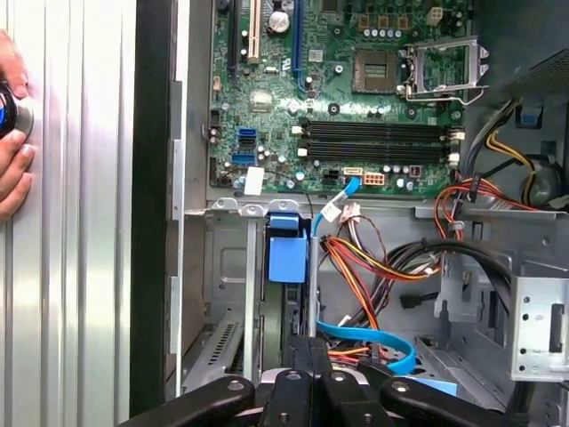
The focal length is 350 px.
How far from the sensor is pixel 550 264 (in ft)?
0.724

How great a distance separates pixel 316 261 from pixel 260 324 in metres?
0.052

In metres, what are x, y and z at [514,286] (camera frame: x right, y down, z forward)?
(0.135, 0.040, 0.204)

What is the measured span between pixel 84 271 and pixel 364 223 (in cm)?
30.2

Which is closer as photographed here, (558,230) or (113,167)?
(558,230)

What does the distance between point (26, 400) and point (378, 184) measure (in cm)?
44.0

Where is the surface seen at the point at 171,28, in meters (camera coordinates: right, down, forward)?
(-0.061, -0.103, 0.188)

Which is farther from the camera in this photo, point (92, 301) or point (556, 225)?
point (92, 301)

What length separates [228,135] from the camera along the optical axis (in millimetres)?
348

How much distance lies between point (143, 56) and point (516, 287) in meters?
0.247

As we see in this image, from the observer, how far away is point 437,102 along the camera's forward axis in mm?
343

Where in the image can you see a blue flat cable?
[364,337]

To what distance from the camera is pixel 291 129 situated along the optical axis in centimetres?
34.8

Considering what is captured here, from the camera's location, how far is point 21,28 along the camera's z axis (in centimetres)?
36.3

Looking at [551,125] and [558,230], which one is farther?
[551,125]

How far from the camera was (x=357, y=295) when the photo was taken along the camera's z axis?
291mm

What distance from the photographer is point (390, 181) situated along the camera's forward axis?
34.6cm

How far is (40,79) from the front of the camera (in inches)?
14.44
